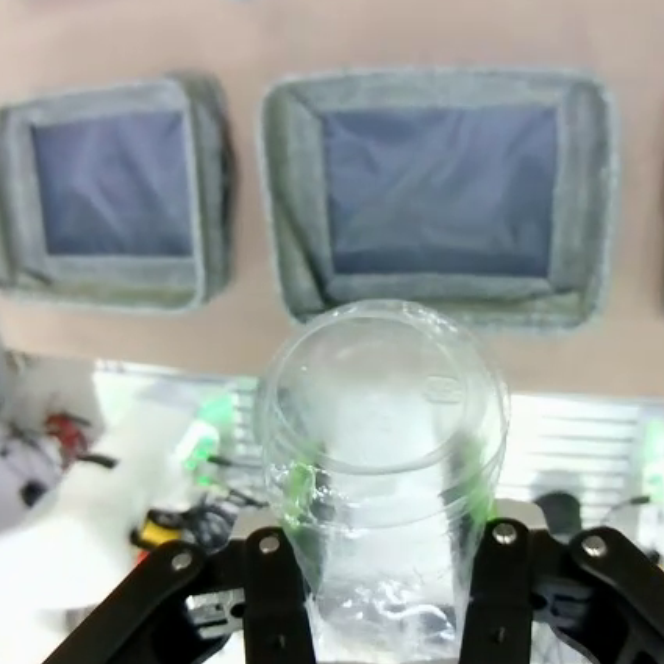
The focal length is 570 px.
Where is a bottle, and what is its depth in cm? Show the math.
Location: (381, 392)
Opposite edges: (265, 463), (492, 500)
Size in the image = √((492 - 265)² + (500 - 463)²) = 230 px
True size ≈ 4.4 cm
Distance from the camera = focal length × true size / size in the image = 570 × 4.4 / 230 = 10.9 cm
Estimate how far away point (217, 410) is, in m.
0.830
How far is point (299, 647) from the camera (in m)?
0.083
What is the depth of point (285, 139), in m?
0.494
